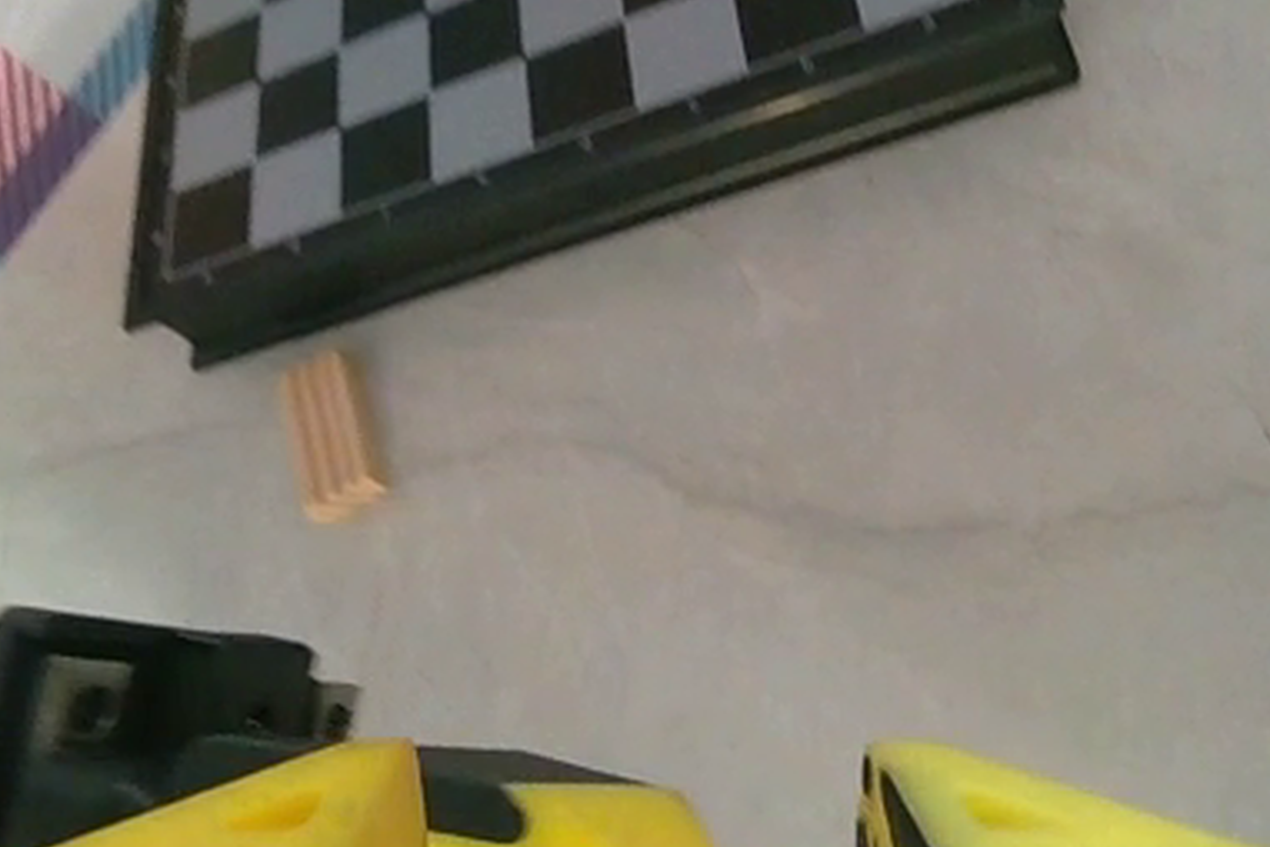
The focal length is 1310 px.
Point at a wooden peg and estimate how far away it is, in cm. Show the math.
Pixel: (338, 428)
Edges: (313, 354), (352, 520)
Size in the image = sqrt((352 - 313)**2 + (520 - 354)**2) = 171 px
True size ~ 6.5 cm
Depth = focal length * true size / size in the image = 1310 * 6.5 / 171 = 49.8 cm
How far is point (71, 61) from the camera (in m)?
0.671
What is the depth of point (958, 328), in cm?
40.7
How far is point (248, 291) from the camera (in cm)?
48.9
